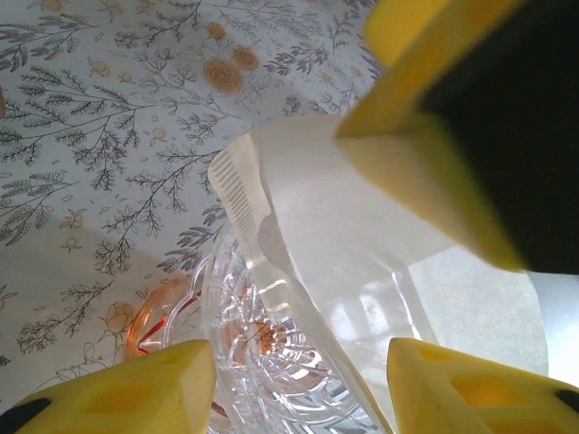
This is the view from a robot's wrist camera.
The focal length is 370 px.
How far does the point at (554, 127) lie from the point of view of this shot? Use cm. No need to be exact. ~4 centimetres
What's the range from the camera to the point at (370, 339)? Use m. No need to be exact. ~0.15 metres
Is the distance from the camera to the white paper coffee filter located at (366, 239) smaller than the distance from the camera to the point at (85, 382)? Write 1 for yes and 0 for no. 0
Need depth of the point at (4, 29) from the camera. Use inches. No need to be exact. ~10 inches
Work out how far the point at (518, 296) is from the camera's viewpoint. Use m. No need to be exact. ~0.13 metres
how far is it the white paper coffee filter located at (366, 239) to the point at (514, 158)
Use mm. ~101 millimetres
